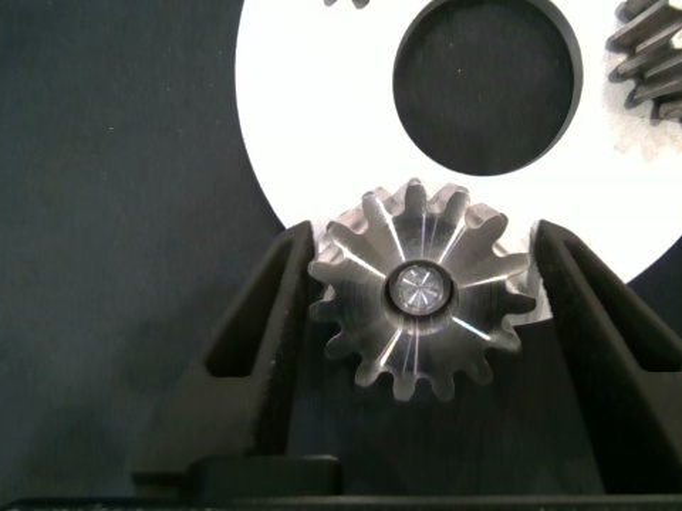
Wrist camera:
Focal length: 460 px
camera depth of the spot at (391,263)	4.1 inches
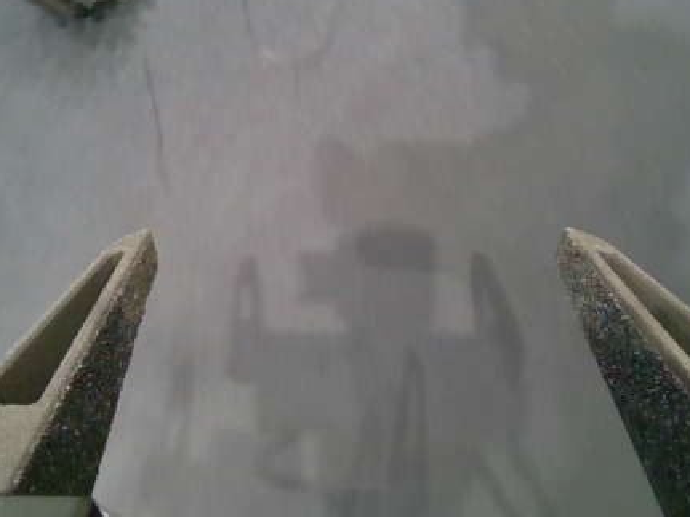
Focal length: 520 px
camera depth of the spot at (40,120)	9.5 inches
